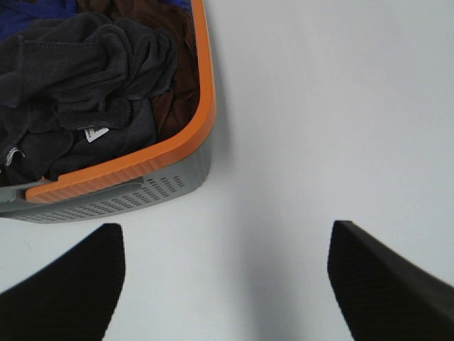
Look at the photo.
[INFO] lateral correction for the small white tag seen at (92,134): left
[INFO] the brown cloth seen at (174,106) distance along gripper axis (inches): 10.9
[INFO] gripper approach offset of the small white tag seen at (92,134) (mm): 253
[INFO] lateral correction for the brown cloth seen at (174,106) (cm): left: 5.3
